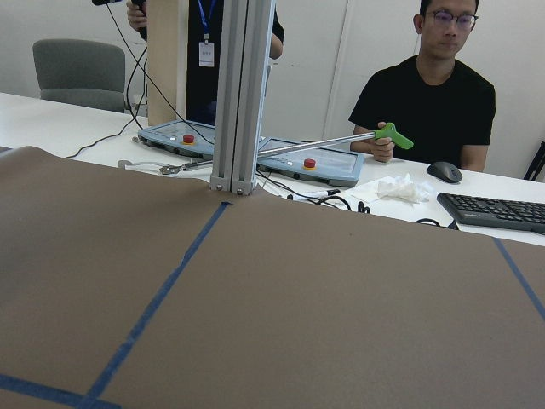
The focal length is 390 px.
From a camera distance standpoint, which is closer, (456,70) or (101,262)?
(101,262)

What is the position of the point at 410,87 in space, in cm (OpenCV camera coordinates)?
(48.4, -40.9, 138.9)

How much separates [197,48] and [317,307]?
1.28 m

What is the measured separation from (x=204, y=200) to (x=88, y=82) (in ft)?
6.22

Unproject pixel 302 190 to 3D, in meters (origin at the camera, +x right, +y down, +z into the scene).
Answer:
(0.067, -0.030, 0.914)

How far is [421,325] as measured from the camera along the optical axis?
392mm

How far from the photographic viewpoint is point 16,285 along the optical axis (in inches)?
14.68

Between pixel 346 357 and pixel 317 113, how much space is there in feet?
7.22

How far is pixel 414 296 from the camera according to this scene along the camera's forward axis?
434mm

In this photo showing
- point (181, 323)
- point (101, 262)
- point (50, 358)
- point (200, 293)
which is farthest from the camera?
point (101, 262)

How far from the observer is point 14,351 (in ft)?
1.00

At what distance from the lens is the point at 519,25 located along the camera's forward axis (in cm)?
208.9

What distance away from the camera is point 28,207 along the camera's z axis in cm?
50.4

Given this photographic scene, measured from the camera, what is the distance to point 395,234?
0.56m

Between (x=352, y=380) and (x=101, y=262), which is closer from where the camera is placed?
(x=352, y=380)

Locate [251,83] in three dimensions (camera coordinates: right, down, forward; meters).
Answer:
(-0.030, -0.163, 0.533)

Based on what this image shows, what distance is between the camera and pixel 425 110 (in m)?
1.38

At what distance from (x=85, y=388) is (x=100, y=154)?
0.80 meters

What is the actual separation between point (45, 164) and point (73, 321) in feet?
1.26

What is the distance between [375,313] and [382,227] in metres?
0.20

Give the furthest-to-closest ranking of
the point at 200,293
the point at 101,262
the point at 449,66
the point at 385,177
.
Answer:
the point at 449,66 → the point at 385,177 → the point at 101,262 → the point at 200,293

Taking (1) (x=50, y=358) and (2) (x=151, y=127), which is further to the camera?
(2) (x=151, y=127)

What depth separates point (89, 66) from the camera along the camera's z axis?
82.49 inches
